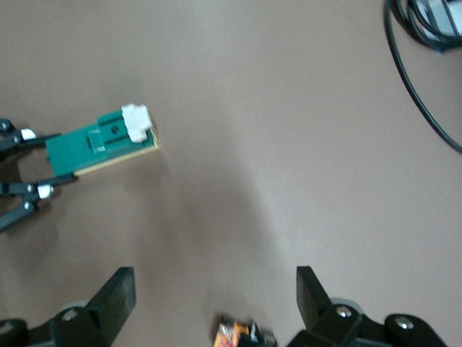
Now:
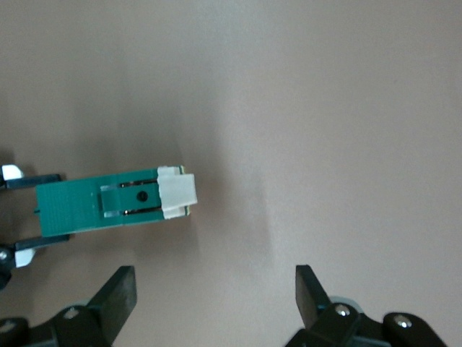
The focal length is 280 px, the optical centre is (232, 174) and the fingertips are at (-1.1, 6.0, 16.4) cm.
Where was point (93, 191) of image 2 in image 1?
[83, 136]
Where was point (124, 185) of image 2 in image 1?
[102, 125]
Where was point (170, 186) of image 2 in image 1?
[131, 117]
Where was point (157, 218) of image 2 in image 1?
[127, 143]
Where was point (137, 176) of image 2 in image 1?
[109, 116]
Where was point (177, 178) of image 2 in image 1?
[135, 111]
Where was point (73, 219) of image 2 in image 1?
[73, 159]
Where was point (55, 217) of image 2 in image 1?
[61, 160]
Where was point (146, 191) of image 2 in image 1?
[117, 126]
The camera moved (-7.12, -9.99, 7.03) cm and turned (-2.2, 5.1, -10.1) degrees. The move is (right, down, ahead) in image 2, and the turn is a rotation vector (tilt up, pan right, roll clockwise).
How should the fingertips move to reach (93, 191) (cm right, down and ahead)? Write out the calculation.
Match in image 1: (83, 136)
Lens distortion: small
Corrected for the turn = (83, 136) rotated by (2.2, -5.1, 10.1) degrees = (59, 93)
Disparity in y = 93 - 191 = -98 px
Pixels from centre = 93 - 174 = -81 px
Depth = (focal length × move down - pixels from centre × move ahead) / disparity = (280 × (-9.99) - (-81) × 7.03) / (-98) = (-2797.2 - (-569.43)) / (-98) = -2227.77 / (-98) = 22.7 cm
Right of the camera = (x - centre x) × depth / focal length = (93 - 232) × 22.7 / 280 = -11.3 cm
Down from the camera = (y - centre y) × depth / focal length = (191 - 174) × 22.7 / 280 = 1.4 cm
Offset = (right, down, depth) - fingertips = (-11.3, 1.4, 22.7) - (-1.1, 6.0, 16.4) = (-10.2, -4.6, 6.3) cm
Would closing now pinch that exact spot? no
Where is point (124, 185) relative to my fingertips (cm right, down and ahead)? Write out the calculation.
Match in image 1: (102, 125)
Lens distortion: small
Corrected for the turn = (102, 125) rotated by (2.2, -5.1, 10.1) degrees = (81, 86)
Disparity in y = 86 - 185 = -99 px
Pixels from centre = 86 - 174 = -88 px
Depth = (focal length × move down - pixels from centre × move ahead) / disparity = (280 × (-9.99) - (-88) × 7.03) / (-99) = (-2797.2 - (-618.64)) / (-99) = -2178.56 / (-99) = 22.0 cm
Right of the camera = (x - centre x) × depth / focal length = (124 - 232) × 22.0 / 280 = -8.5 cm
Down from the camera = (y - centre y) × depth / focal length = (185 - 174) × 22.0 / 280 = 0.9 cm
Offset = (right, down, depth) - fingertips = (-8.5, 0.9, 22.0) - (-1.1, 6.0, 16.4) = (-7.4, -5.1, 5.6) cm
Would closing now pinch that exact spot? no
